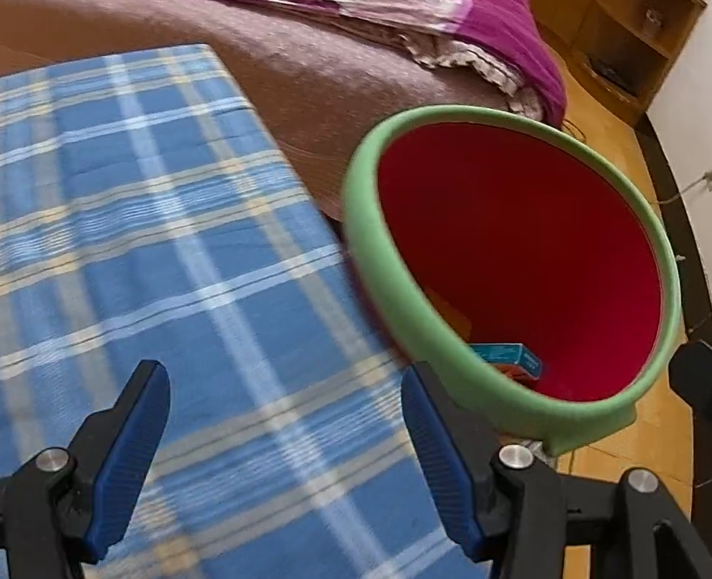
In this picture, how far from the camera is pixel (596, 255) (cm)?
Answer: 34.7 centimetres
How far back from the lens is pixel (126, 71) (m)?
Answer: 0.306 metres
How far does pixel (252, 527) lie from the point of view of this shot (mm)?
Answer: 160 millimetres
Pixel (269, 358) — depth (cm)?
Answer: 20.5 centimetres
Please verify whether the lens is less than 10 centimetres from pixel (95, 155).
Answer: no
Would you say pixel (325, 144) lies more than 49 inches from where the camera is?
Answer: no
